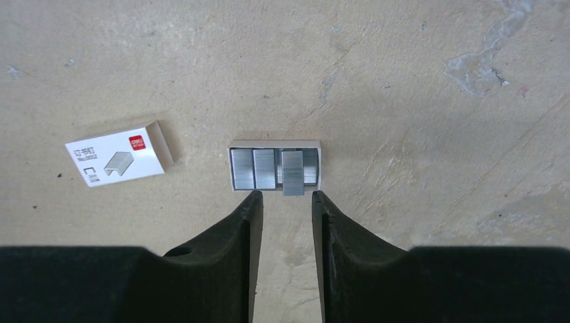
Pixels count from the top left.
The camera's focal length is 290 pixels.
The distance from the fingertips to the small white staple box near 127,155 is 4.0 inches.
